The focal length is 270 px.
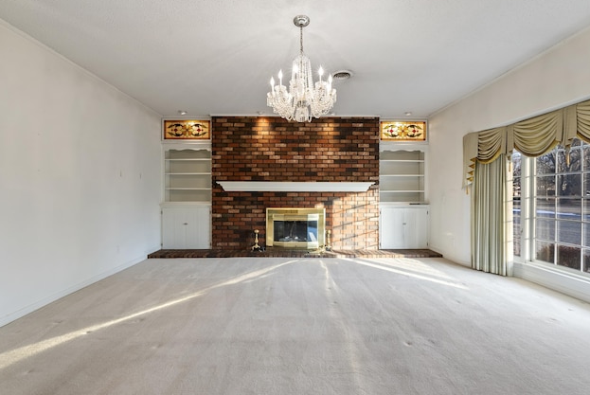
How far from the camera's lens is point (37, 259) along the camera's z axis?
8.82 ft

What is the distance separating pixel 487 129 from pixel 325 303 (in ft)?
10.8

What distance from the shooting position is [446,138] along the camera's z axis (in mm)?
4777

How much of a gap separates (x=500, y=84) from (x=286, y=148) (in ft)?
11.0

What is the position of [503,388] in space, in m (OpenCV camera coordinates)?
(1.23, 1.13, 1.60)

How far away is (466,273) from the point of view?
12.7 ft

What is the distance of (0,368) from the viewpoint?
1784 mm

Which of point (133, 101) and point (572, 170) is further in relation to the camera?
point (133, 101)

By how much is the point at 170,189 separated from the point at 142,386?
4443mm

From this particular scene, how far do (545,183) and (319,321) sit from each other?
333 cm

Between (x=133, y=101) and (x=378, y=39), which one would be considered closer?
(x=378, y=39)

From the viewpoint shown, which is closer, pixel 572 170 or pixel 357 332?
pixel 357 332

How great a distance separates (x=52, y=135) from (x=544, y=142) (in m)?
5.30

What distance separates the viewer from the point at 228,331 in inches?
88.9

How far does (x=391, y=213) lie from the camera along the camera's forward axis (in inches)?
211

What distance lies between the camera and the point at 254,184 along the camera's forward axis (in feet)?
16.9

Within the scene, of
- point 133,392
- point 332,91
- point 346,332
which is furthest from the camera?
point 332,91

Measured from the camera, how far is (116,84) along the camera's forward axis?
376cm

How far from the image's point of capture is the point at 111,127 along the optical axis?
151 inches

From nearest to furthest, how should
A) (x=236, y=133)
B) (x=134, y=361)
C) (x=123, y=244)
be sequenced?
(x=134, y=361) < (x=123, y=244) < (x=236, y=133)

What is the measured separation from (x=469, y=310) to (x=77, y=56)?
4884 mm

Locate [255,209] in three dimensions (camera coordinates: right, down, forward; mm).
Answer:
(-766, 236, 5253)

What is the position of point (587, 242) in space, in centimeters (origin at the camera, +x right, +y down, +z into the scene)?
(318, 48, 294)
